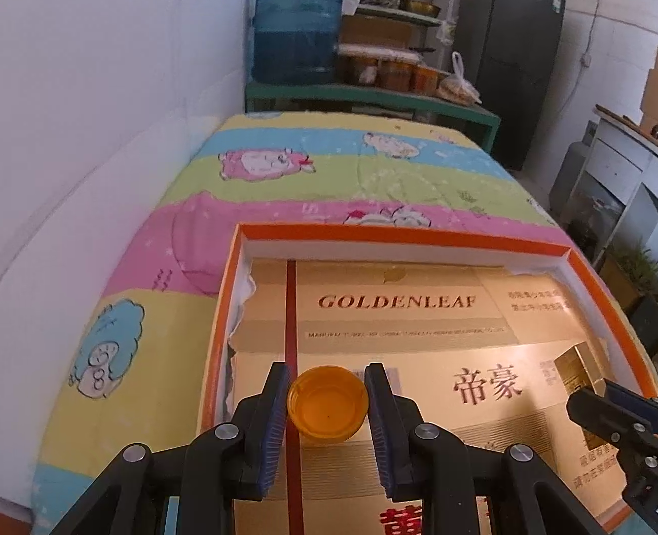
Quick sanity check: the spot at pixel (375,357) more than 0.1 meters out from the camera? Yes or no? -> Yes
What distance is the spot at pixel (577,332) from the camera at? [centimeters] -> Roughly 19.4 centimeters
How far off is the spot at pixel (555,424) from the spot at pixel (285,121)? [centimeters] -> Roughly 56.4 centimeters
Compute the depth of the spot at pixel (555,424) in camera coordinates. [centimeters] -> Roughly 13.7 centimeters
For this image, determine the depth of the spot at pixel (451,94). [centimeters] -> Roughly 84.7 centimeters
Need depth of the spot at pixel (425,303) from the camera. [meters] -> Roughly 0.206 meters
